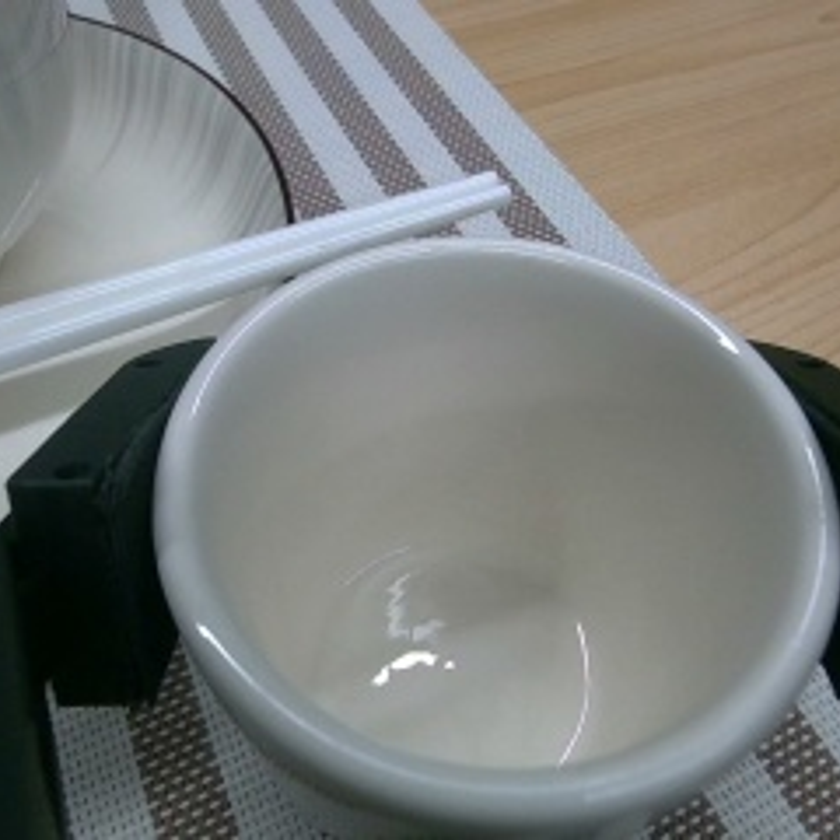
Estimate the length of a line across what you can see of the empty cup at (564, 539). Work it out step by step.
Actual size ≈ 6.8 cm
Endpoints: (159, 539), (838, 539)
Size in the image = 838 - 159 = 679 px
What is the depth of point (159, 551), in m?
0.074
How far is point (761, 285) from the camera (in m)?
0.183
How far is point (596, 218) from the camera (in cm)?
19.4
